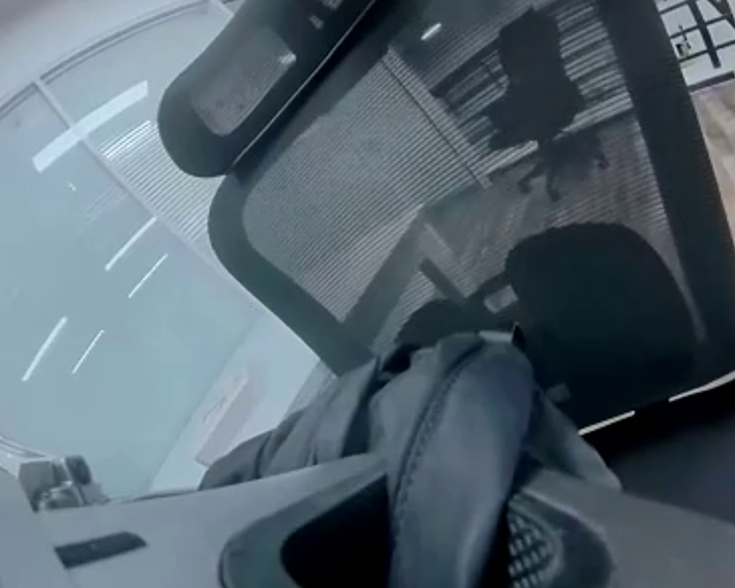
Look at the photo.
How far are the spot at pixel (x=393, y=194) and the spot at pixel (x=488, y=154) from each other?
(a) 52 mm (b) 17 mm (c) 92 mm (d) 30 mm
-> (c)
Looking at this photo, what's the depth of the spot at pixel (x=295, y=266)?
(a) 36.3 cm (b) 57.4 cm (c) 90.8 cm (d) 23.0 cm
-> (a)
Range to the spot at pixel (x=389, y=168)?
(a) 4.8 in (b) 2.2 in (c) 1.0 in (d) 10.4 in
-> (d)
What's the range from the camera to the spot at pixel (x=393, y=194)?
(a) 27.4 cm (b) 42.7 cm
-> (a)
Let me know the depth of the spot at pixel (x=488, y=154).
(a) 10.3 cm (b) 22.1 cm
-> (b)
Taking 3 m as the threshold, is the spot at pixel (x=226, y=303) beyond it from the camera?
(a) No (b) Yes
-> (a)
